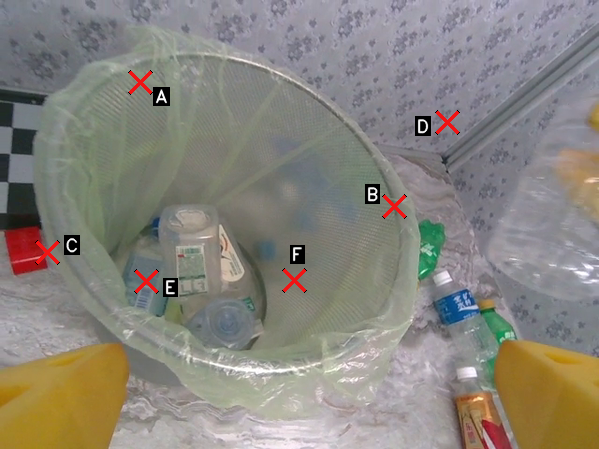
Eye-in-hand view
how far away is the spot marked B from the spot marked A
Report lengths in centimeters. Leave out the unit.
22.4
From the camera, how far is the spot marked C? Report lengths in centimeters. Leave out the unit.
43.4
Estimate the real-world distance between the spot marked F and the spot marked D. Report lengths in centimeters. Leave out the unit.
62.5
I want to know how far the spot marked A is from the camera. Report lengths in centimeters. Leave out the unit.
27.2
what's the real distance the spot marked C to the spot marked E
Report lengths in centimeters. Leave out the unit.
13.6
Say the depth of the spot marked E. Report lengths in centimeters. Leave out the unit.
41.0
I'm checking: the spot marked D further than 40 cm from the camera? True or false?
True.
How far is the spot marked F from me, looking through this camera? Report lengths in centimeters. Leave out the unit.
44.6
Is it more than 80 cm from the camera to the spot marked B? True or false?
False.
